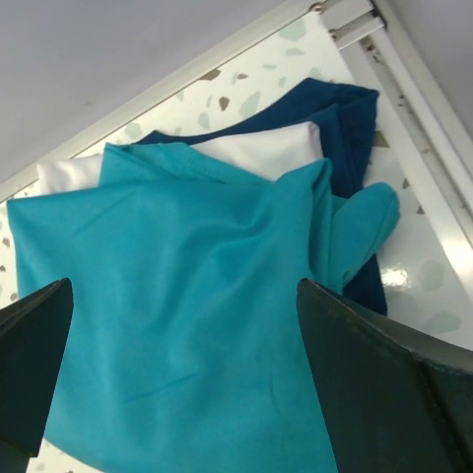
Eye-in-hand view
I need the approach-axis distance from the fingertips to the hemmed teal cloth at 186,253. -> 64 mm
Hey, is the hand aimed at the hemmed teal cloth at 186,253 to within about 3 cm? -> no
